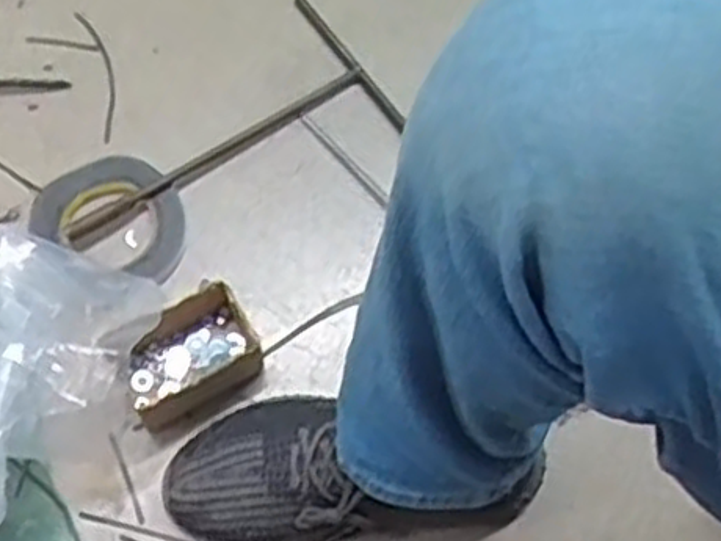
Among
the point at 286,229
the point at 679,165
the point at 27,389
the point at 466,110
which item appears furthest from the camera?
the point at 286,229

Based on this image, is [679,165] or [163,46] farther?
[163,46]

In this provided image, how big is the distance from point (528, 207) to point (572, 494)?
528 millimetres

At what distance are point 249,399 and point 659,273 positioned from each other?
0.537m

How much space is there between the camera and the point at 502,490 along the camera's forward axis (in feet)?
2.244

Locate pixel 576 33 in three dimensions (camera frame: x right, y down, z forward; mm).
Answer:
(66, -72, 314)

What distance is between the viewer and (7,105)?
2.890ft

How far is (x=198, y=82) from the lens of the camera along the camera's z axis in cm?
89.7

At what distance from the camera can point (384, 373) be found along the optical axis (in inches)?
21.67

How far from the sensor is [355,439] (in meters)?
0.663

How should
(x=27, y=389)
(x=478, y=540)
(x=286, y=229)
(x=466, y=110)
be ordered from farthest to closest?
1. (x=286, y=229)
2. (x=478, y=540)
3. (x=27, y=389)
4. (x=466, y=110)

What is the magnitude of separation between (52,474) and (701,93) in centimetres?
61.1

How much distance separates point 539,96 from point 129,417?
0.558 m

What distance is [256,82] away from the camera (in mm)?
904

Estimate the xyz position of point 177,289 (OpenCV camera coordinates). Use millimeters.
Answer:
(-151, 15, 848)

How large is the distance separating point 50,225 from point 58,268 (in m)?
0.073

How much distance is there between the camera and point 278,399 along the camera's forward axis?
2.571 ft

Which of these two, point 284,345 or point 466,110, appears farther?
point 284,345

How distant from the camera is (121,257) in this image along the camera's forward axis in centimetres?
84.8

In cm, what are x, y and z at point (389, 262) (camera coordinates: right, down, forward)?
(1.3, -0.4, 45.9)

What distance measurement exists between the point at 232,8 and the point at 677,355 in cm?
67.0

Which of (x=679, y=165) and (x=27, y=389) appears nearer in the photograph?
(x=679, y=165)

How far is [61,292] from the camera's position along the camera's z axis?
0.794 m
